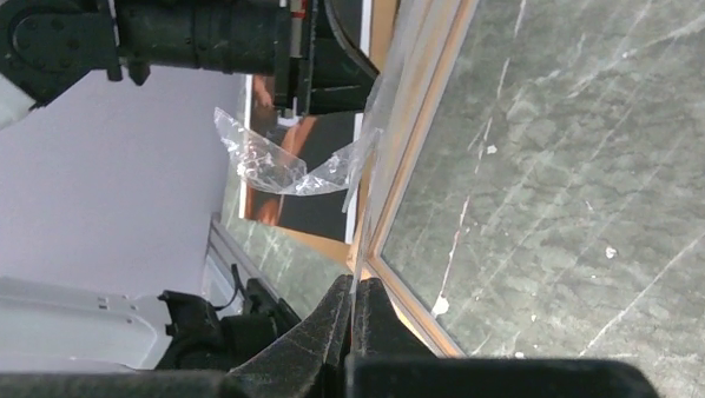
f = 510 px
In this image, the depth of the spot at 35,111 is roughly 672 millimeters.
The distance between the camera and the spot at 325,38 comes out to 380 millimeters.
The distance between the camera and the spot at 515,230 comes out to 336 millimeters.
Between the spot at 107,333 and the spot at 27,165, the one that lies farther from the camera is the spot at 27,165.
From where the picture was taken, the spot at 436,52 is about 412 millimeters away.
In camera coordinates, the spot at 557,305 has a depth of 305 millimeters.
